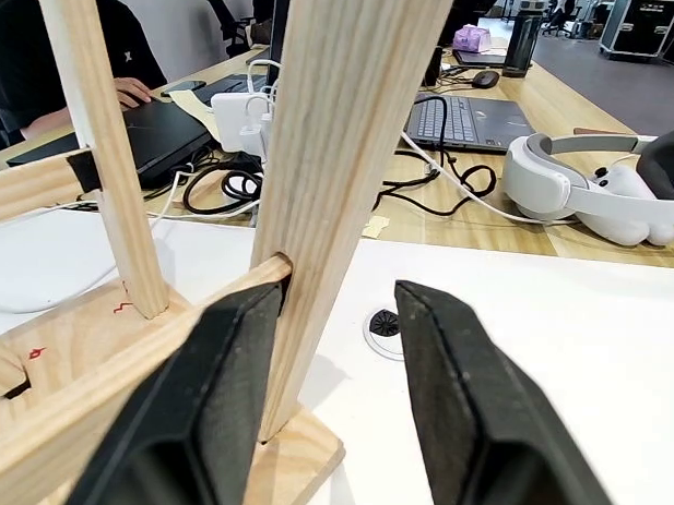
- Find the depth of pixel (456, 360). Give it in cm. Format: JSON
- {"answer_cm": 6.0}
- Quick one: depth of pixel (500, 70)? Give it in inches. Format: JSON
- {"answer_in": 41.2}
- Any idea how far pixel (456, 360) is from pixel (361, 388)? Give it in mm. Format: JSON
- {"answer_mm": 186}
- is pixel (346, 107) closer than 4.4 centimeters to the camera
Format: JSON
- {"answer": false}
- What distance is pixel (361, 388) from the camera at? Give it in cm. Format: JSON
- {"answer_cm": 23.0}
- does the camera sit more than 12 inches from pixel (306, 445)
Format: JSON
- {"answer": false}
